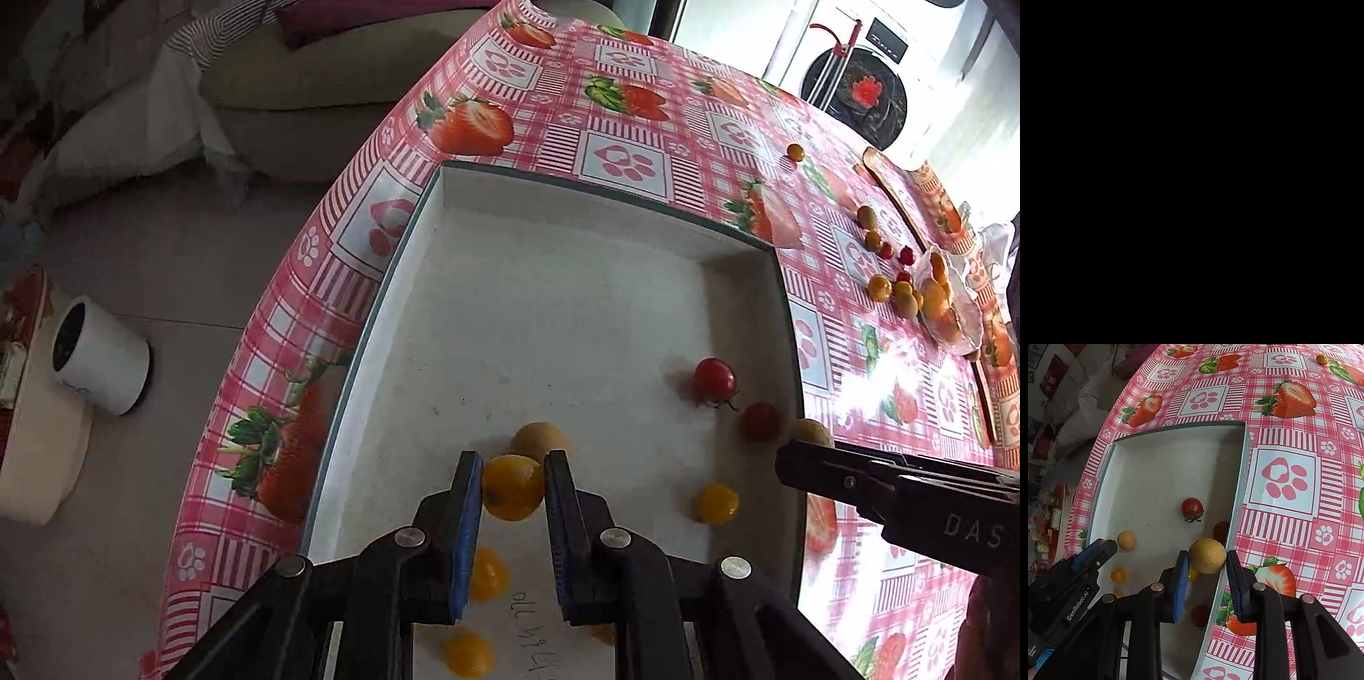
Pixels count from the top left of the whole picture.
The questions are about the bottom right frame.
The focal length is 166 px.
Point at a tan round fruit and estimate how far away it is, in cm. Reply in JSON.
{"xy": [1207, 554], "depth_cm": 10.9}
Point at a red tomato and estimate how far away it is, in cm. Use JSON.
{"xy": [1191, 507], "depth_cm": 15.6}
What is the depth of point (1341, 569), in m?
0.109
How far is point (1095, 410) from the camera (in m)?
0.824
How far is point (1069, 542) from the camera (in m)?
0.203
